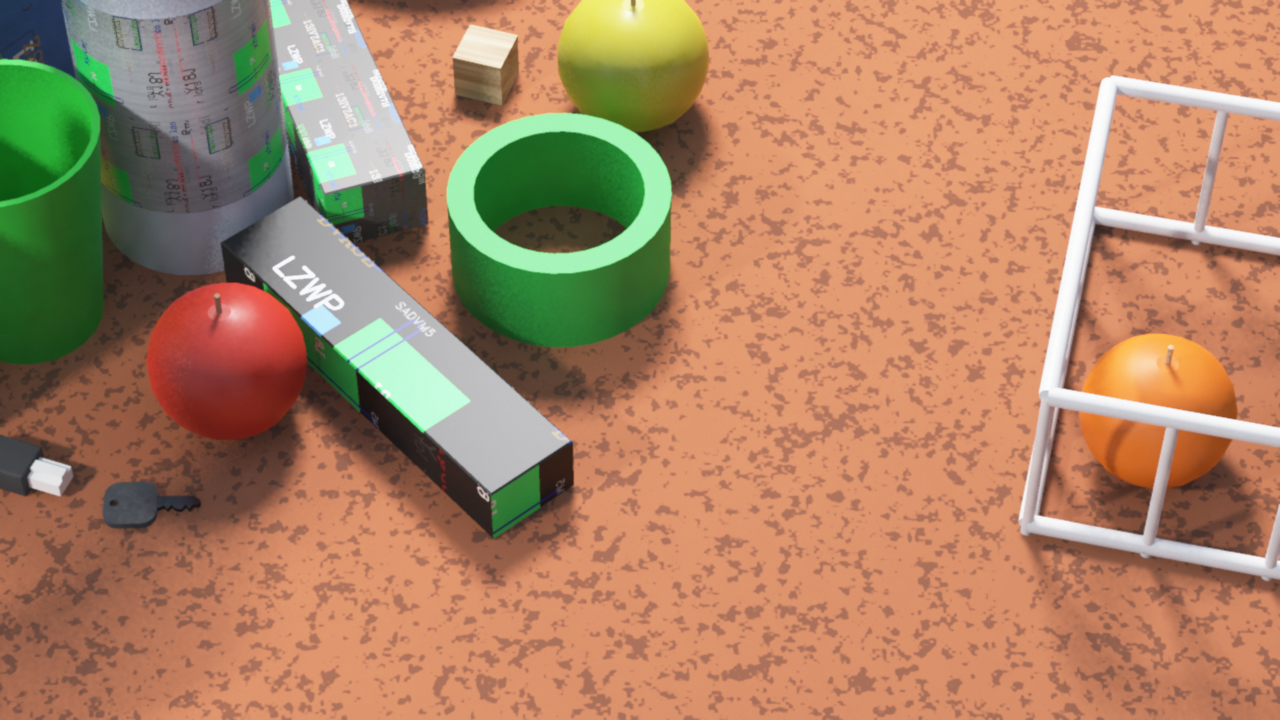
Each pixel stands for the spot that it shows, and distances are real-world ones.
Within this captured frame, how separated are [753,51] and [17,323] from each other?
0.385 m

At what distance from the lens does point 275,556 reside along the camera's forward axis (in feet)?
4.040

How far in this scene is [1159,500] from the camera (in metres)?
1.203

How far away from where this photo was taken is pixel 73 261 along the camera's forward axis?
1261 millimetres

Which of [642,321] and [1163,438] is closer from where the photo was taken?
[1163,438]

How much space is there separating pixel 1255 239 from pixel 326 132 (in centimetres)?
42.5

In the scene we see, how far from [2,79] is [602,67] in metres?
0.270

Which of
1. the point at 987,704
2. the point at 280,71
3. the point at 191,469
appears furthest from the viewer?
the point at 280,71

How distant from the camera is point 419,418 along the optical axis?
1242mm

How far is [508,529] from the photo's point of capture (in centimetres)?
124.1

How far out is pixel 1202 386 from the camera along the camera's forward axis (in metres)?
1.219

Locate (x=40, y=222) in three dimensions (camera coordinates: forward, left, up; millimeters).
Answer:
(1226, 249, 57)

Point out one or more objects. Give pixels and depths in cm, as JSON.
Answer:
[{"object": "cube", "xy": [486, 64], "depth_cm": 139.4}]

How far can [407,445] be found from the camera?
125.9 cm

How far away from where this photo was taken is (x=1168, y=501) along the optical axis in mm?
1252

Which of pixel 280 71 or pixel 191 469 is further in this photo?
pixel 280 71

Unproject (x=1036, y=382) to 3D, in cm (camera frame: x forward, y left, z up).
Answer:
(129.6, -17.4, -1.0)

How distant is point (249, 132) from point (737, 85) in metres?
0.255
